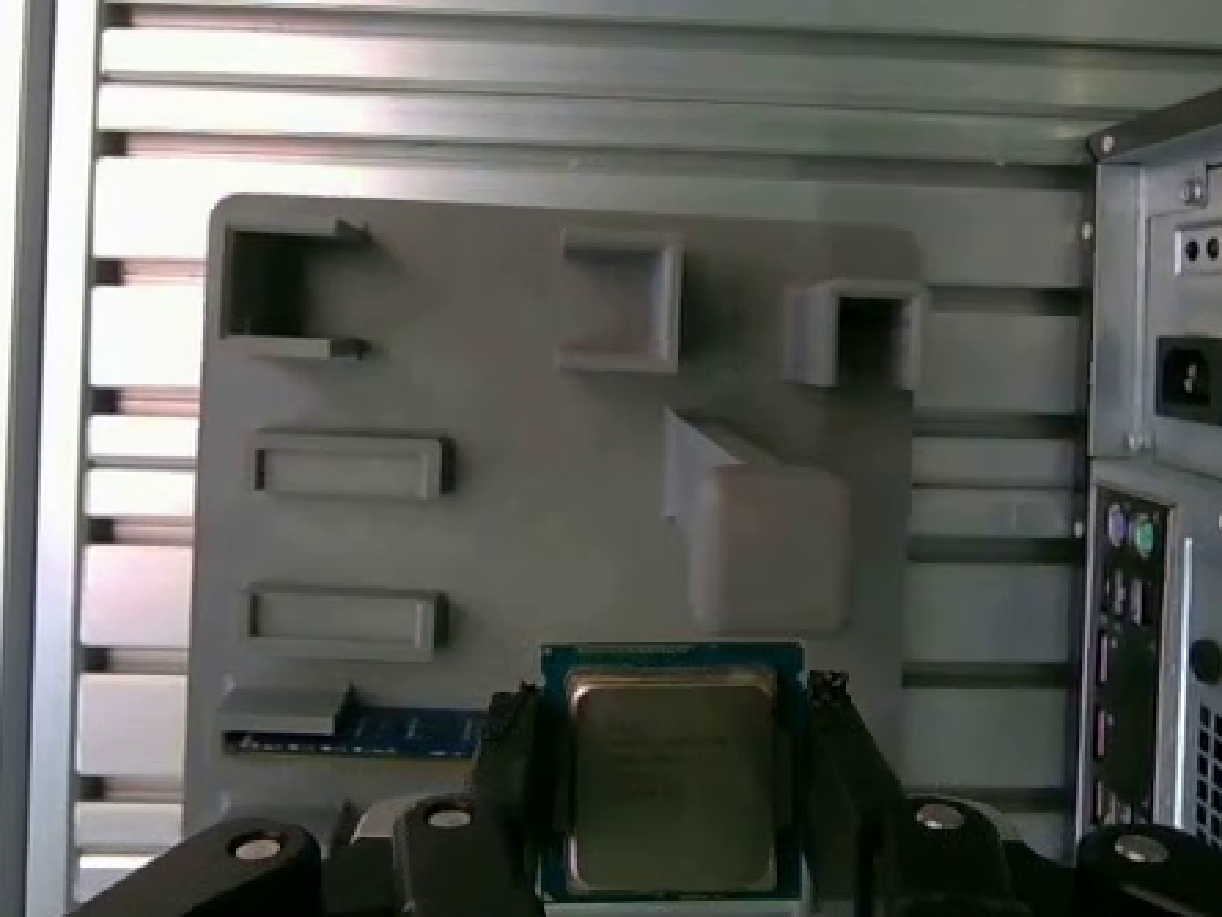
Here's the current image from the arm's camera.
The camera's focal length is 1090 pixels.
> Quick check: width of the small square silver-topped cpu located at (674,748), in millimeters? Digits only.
28
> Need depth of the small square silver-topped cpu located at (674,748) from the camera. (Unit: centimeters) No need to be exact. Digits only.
15
